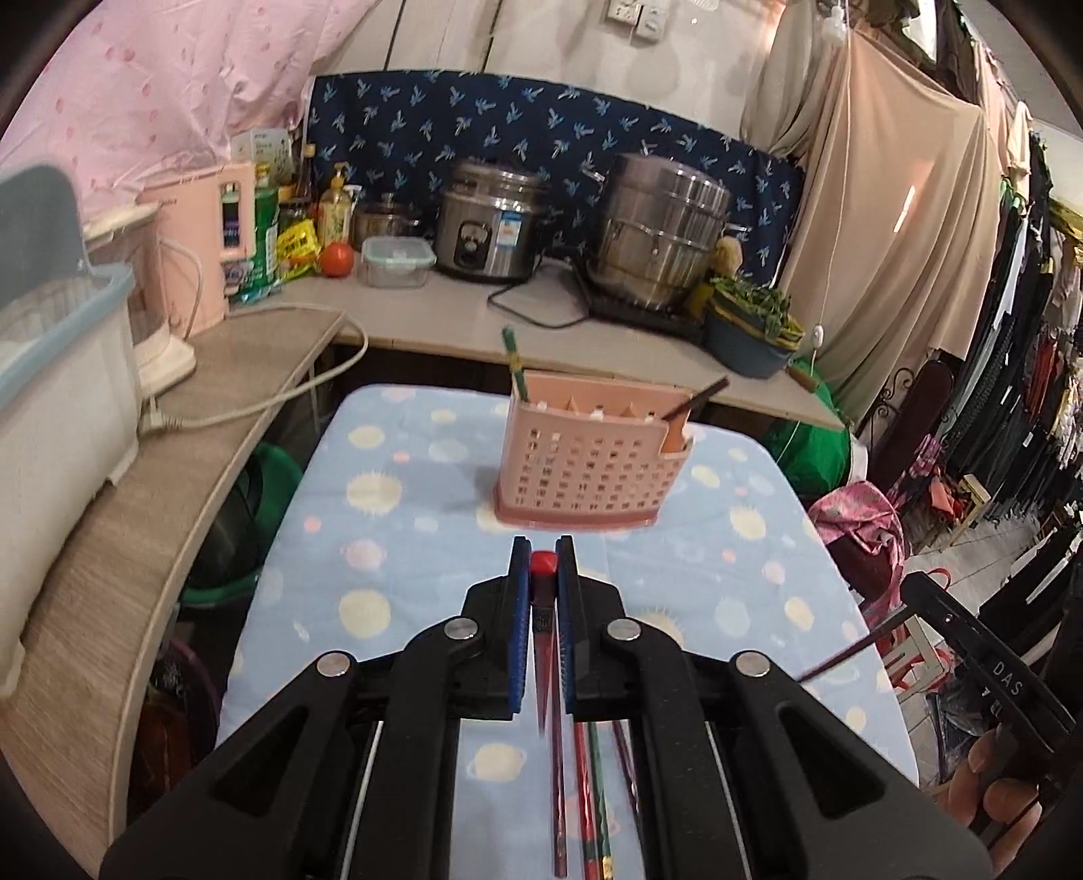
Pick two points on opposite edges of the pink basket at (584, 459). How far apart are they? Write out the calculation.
Real size ≈ 15.7 cm
Edge pixels: (586, 529), (602, 380)
Size in the image = sqrt((602 - 586)^2 + (529 - 380)^2) = 150 px
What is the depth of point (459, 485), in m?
0.450
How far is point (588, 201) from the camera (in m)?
1.018
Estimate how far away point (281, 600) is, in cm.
28.9
